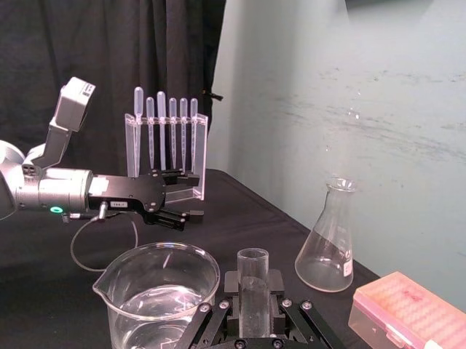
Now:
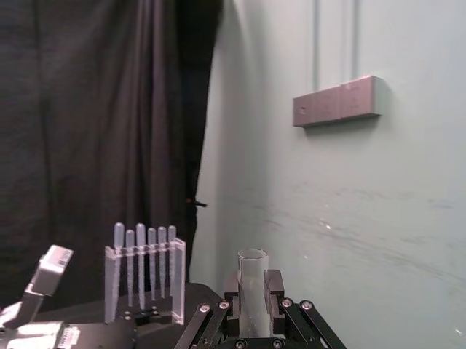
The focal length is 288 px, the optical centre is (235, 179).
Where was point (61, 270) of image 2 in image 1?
[86, 102]
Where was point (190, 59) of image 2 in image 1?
out of view
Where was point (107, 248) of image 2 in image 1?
[127, 115]
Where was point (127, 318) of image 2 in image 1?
[155, 175]
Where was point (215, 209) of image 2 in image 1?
[231, 104]
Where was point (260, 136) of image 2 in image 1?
[289, 14]
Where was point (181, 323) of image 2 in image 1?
[201, 198]
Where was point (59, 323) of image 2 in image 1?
[87, 172]
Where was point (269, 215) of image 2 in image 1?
[291, 107]
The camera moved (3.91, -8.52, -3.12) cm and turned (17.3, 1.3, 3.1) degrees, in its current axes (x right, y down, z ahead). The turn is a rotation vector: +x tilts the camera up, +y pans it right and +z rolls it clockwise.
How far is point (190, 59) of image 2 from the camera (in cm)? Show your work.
In image 1: out of view, so can't triangulate
Depth by eye ≈ 123.1 cm
